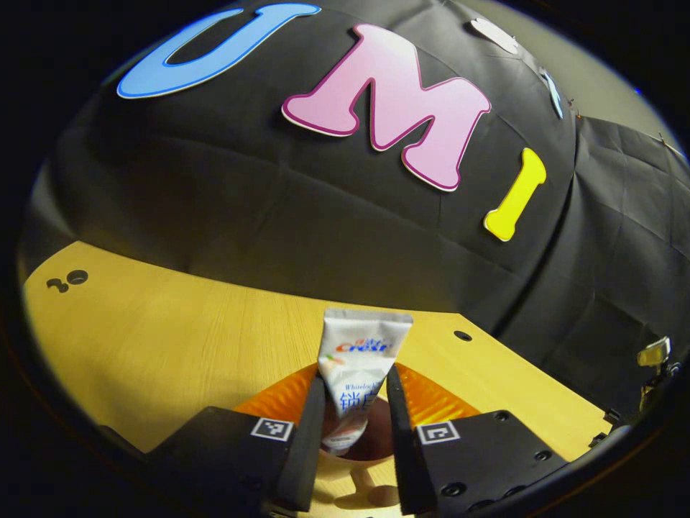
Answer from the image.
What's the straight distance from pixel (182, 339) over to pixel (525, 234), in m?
0.854 m
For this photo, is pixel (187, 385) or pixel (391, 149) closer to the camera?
Pixel (187, 385)
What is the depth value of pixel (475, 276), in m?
0.572 m
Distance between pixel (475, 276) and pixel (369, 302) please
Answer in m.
0.326 m
